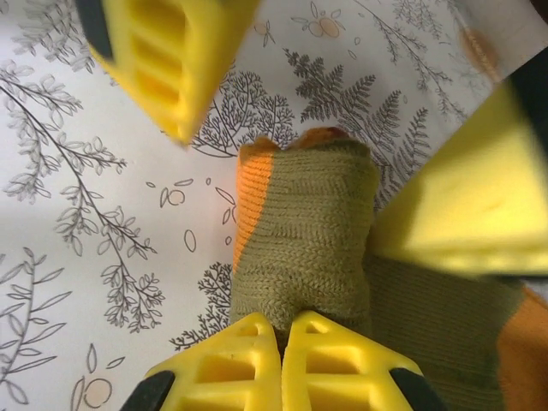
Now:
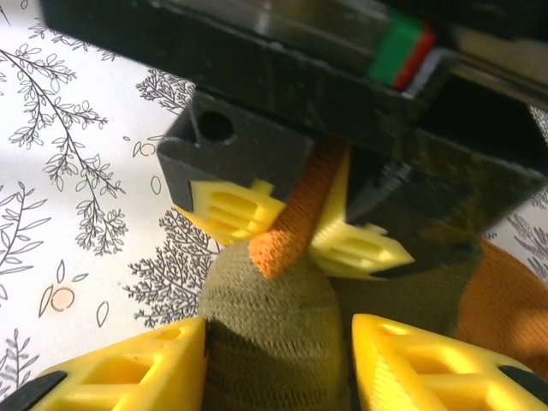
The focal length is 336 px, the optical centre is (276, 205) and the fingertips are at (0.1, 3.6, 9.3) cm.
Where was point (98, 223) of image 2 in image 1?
[129, 293]
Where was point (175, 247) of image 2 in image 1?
[218, 313]
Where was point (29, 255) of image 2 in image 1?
[50, 342]
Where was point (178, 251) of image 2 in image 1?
[222, 317]
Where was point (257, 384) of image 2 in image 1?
out of view
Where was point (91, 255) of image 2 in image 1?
[125, 333]
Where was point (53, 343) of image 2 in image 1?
out of view
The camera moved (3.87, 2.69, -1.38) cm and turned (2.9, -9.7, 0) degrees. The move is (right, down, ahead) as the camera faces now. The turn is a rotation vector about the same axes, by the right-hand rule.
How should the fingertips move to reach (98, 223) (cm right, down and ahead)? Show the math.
Same point in image 1: (129, 293)
Lens distortion: small
With the camera's turn undone = (129, 293) rotated by (-2.9, 9.7, 0) degrees = (191, 306)
Disparity in x = 191 - 98 = 93 px
Pixels from centre = 191 - 276 = -85 px
Depth = (focal length · move right - pixels from centre · move ahead) / disparity = (336 · 3.87 - (-85) · (-1.38)) / 93 = (1300.32 - 117.3) / 93 = 1183.02 / 93 = 12.7 cm
Right of the camera = (x - centre x) · depth / focal length = (98 - 276) · 12.7 / 336 = -6.7 cm
Down from the camera = (y - centre y) · depth / focal length = (223 - 205) · 12.7 / 336 = 0.7 cm
Offset = (right, down, depth) - fingertips = (-6.7, 0.7, 12.7) - (0.1, 3.6, 9.3) = (-6.8, -2.9, 3.4) cm
Between the fingers? no
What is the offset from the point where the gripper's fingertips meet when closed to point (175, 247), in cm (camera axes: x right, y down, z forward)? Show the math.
Same point in image 1: (218, 313)
Lens distortion: small
With the camera's turn undone = (218, 313) rotated by (-2.9, 9.7, 0) degrees = (275, 330)
Disparity in x = 275 - 175 = 100 px
Pixels from centre = 275 - 276 = -1 px
Depth = (focal length · move right - pixels from centre · move ahead) / disparity = (336 · 3.87 - (-1) · (-1.38)) / 100 = (1300.32 - 1.38) / 100 = 1298.94 / 100 = 13.0 cm
Right of the camera = (x - centre x) · depth / focal length = (175 - 276) · 13.0 / 336 = -3.9 cm
Down from the camera = (y - centre y) · depth / focal length = (247 - 205) · 13.0 / 336 = 1.6 cm
Offset = (right, down, depth) - fingertips = (-3.9, 1.6, 13.0) - (0.1, 3.6, 9.3) = (-4.0, -2.0, 3.7) cm
Between the fingers? no
